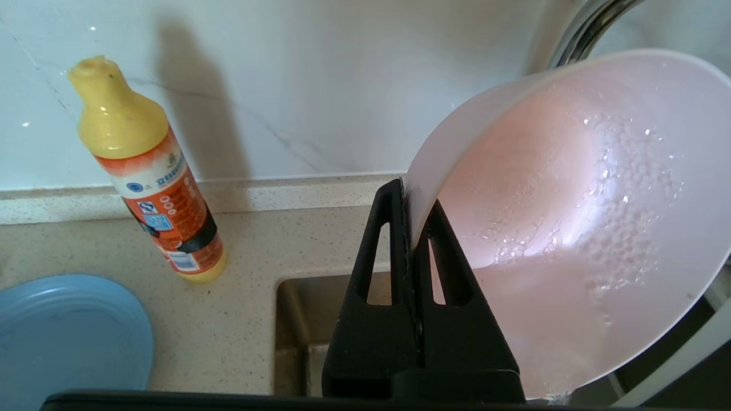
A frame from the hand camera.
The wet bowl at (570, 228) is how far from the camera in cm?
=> 17.0
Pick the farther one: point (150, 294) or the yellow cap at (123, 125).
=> point (150, 294)
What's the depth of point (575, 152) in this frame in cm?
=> 15.4
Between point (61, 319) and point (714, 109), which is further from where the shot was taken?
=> point (61, 319)
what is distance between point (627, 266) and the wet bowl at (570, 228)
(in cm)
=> 2.8
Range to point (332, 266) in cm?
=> 41.6
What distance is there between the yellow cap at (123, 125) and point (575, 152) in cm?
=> 27.9
